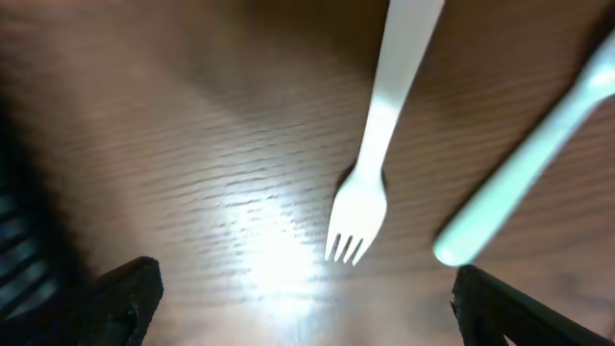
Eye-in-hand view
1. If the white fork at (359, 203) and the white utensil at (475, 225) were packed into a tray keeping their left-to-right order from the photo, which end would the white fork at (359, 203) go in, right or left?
Left.
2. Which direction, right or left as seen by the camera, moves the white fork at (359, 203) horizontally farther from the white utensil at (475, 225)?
Left.
